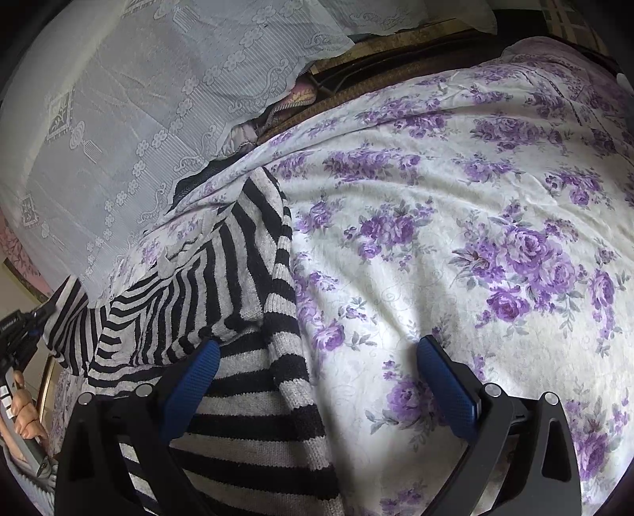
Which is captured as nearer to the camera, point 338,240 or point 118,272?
point 338,240

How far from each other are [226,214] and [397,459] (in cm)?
32.1

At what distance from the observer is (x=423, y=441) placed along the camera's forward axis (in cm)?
7.3

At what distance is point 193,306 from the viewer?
21.1 centimetres

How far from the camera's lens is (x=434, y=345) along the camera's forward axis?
0.090 meters

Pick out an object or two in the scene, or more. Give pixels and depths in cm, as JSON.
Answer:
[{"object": "sheet", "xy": [456, 246], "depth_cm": 11.7}]

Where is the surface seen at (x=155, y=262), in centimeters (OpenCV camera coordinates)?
(-29.2, -1.4, 36.8)

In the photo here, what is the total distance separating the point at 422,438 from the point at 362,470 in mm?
28

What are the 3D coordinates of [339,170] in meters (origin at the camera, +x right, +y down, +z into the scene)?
(0.021, -0.096, 0.222)

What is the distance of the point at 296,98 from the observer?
0.441 m

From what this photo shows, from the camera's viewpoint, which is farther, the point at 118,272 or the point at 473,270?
the point at 118,272

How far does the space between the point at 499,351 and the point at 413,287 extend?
5.6cm

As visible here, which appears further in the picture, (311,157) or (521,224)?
(311,157)

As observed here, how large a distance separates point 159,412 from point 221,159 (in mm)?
609

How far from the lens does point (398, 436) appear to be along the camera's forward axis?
7.9 cm

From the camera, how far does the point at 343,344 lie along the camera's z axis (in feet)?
0.392

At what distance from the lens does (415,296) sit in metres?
0.116

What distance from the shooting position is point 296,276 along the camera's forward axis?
17.2 centimetres
